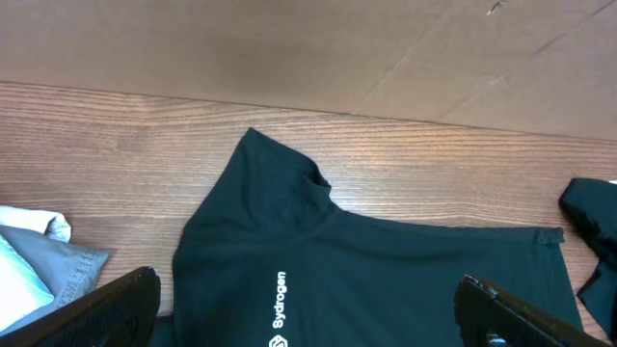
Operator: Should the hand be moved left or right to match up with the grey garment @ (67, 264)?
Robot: That's left.
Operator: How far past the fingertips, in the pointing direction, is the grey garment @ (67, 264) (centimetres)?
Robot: Approximately 16 centimetres.
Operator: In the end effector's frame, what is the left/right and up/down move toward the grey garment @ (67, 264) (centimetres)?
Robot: You'd move 24 centimetres left and 14 centimetres down.
